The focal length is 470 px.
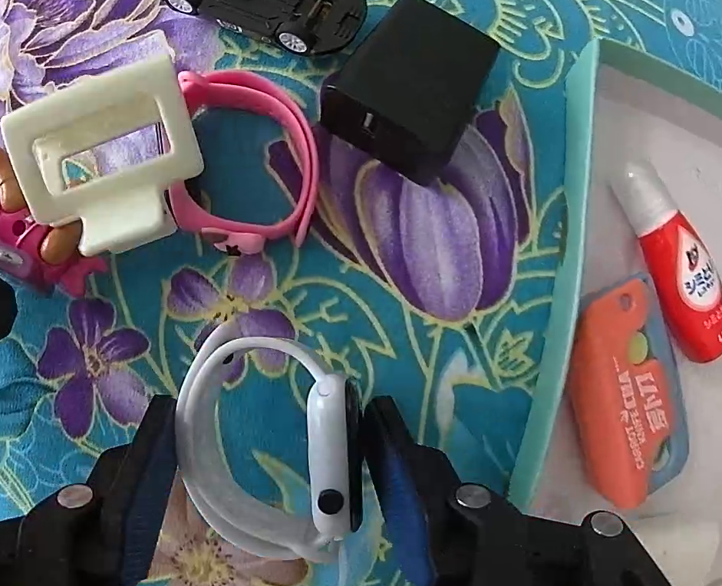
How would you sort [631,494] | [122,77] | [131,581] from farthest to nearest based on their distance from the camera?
[631,494]
[122,77]
[131,581]

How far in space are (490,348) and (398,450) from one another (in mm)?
67

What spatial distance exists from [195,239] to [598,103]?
159 mm

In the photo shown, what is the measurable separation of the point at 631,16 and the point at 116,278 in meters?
0.241

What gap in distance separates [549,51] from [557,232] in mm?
74

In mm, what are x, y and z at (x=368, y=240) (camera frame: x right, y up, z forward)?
(3, 17, 152)

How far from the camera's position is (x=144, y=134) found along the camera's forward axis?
5.78 inches

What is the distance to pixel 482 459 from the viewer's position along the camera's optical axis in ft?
0.477

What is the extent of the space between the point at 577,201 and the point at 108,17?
0.191m

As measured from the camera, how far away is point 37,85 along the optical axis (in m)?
0.147

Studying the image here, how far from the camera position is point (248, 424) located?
14.2 centimetres

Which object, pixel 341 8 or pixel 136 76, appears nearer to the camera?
pixel 136 76

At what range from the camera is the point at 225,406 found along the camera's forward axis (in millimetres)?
142

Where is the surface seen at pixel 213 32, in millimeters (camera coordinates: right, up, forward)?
(-52, 99, 152)

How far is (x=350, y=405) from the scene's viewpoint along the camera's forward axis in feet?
0.335

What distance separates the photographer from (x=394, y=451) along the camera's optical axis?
9.4 cm

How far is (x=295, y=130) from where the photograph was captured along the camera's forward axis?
0.458ft

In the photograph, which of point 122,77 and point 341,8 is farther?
point 341,8

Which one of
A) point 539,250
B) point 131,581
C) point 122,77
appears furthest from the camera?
point 539,250

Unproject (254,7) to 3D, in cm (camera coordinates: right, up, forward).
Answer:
(-3.1, 9.5, 13.3)

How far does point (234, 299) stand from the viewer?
146 mm

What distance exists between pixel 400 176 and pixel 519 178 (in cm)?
4.3

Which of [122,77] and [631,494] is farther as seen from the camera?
[631,494]
